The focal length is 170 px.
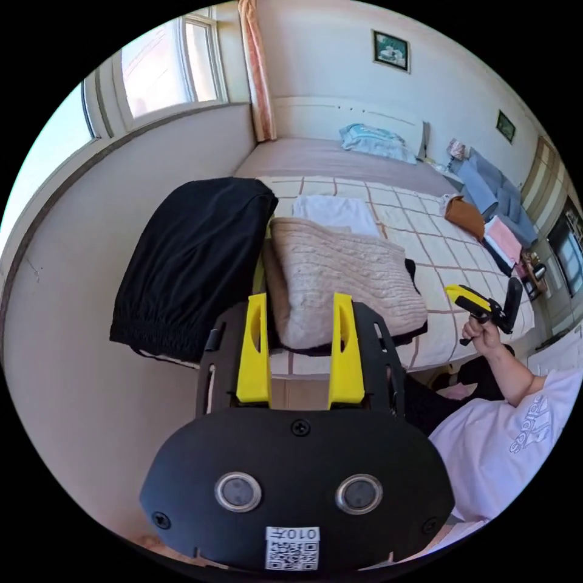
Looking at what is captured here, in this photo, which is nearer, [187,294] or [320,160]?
[187,294]

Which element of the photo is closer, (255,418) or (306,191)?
(255,418)

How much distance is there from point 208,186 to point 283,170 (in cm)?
91.6

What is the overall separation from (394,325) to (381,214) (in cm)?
68.6

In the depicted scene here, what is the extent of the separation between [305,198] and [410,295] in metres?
0.52

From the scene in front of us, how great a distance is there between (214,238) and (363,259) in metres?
0.32

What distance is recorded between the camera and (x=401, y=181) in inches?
38.54

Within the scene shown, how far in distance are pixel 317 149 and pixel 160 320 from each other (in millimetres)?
1835

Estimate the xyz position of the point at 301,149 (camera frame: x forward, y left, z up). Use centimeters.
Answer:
(125.0, -6.8, 139.4)

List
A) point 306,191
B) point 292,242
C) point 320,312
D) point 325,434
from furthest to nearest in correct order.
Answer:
point 306,191 → point 292,242 → point 320,312 → point 325,434

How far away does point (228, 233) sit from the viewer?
27.9 centimetres

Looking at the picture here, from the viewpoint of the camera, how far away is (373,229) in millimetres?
533

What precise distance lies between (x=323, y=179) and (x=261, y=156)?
2.399 ft

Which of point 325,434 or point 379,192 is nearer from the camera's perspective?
point 325,434

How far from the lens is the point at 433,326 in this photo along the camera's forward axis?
471 millimetres

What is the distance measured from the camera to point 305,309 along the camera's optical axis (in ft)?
0.89

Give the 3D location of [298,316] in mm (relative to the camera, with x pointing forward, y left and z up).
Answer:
(274, -7, -29)

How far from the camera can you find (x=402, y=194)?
0.86 meters

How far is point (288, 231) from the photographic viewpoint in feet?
1.16

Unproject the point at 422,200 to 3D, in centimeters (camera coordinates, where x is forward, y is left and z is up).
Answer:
(85.4, -87.6, 66.7)

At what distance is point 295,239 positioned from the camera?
343 mm

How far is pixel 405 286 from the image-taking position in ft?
1.19

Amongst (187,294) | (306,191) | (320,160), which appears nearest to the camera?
(187,294)
